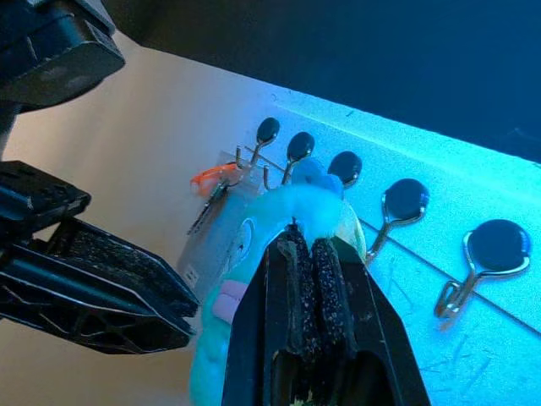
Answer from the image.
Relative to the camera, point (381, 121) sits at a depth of twenty centimetres.
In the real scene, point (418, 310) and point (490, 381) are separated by three centimetres, point to point.
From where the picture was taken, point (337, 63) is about twenty-four centimetres away.
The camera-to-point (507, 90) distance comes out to fifteen centimetres.
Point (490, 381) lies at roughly twelve centimetres from the camera.
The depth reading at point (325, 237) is ten centimetres.
